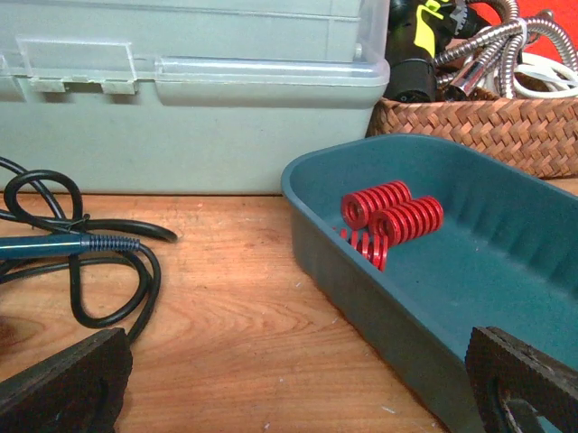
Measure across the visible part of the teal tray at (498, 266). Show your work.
True span: about 18.4 cm
Edge pixels: (357, 142), (546, 352)
Span in the image = sqrt((546 - 357)^2 + (352 - 142)^2) = 283 px
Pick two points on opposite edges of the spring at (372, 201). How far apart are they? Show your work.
True span: about 5.8 cm
Edge pixels: (342, 217), (405, 185)
Span in the image = sqrt((405 - 342)^2 + (217 - 185)^2) = 71 px
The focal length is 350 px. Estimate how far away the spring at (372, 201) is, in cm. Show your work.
Distance = focal length * true span / span in the image = 350 * 5.8 / 71 = 28.6 cm
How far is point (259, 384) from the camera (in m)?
0.183
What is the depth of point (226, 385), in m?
0.182
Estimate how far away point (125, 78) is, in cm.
23.8
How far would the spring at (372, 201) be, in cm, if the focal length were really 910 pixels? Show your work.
Distance = focal length * true span / span in the image = 910 * 5.8 / 71 = 74.3 cm
